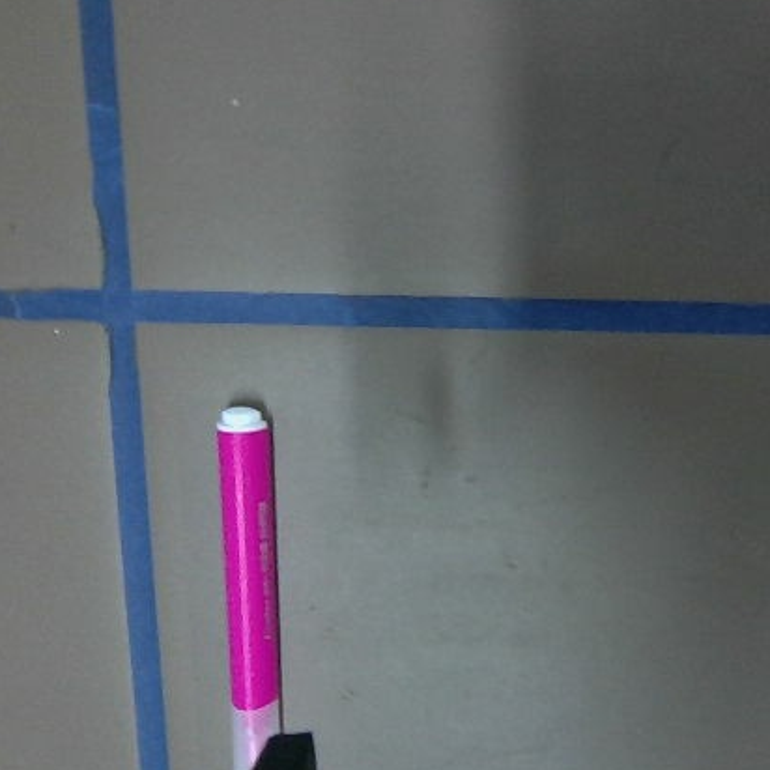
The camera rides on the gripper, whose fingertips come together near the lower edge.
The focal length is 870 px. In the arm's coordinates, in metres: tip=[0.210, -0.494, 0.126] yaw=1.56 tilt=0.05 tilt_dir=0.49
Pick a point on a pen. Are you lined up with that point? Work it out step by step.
Pen: at (245, 569)
Going straight down, the gripper lands at: (538, 551)
Gap right in the image ~ -0.096 m
Gap up in the image ~ -0.002 m
Image right, in the arm's axes = (cos(yaw), sin(yaw)) = (cos(1.56), sin(1.56)) = (0.011, 1.000)
Image up, in the arm's axes = (-sin(yaw), cos(yaw)) = (-1.000, 0.011)
Move = gap right * image right + gap up * image up = -0.096 * (0.011, 1.000) + (-0.002) * (-1.000, 0.011) = (0.001, -0.096) m
New position = tip + move = (0.210, -0.494) + (0.001, -0.096) = (0.211, -0.590) m
Length of the move = sqrt(0.001**2 + (-0.096)**2) = 0.096 m
Lined up (within 0.02 m)? 0.096 >= 0.02, so no
